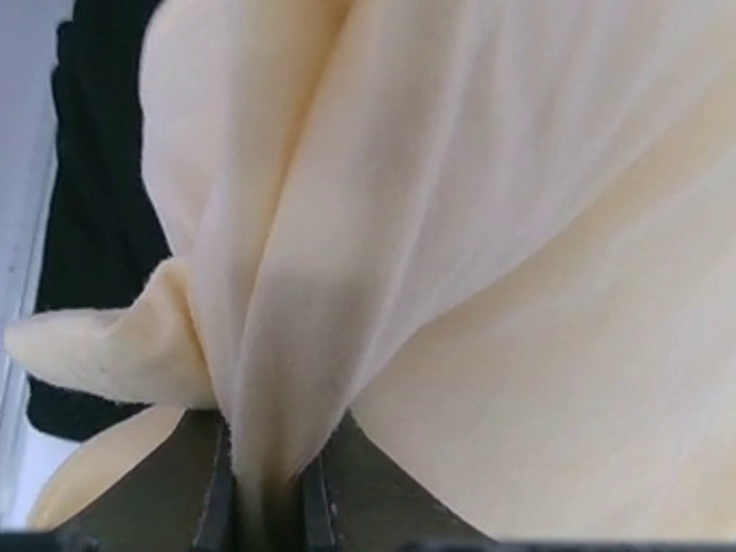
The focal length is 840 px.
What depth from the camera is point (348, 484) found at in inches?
3.58

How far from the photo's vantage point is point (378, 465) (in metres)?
0.098

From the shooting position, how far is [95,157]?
14.39 inches

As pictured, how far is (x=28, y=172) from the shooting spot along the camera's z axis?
0.433 metres

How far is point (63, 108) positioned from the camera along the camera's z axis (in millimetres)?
369

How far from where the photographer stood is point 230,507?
8.6cm

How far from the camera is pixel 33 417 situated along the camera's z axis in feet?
1.252

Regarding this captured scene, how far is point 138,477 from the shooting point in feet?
0.299
